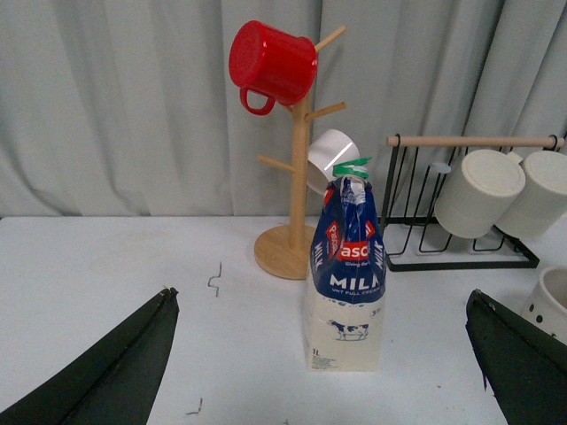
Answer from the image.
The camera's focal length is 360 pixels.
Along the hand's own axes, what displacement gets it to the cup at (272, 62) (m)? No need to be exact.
Left by 0.02 m, up by 0.03 m and forward by 0.30 m
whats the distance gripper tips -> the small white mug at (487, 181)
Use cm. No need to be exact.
About 40 cm
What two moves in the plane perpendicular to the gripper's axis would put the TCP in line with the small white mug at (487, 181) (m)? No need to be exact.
Right by 0.23 m and down by 0.10 m
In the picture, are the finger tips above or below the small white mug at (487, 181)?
Below
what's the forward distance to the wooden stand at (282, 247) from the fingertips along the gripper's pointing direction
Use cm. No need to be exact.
About 36 cm
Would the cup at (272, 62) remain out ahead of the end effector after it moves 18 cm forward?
Yes
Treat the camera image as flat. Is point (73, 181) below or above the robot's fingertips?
Above
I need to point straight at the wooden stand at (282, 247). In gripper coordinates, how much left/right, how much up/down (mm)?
Left by 10 mm and down by 233 mm
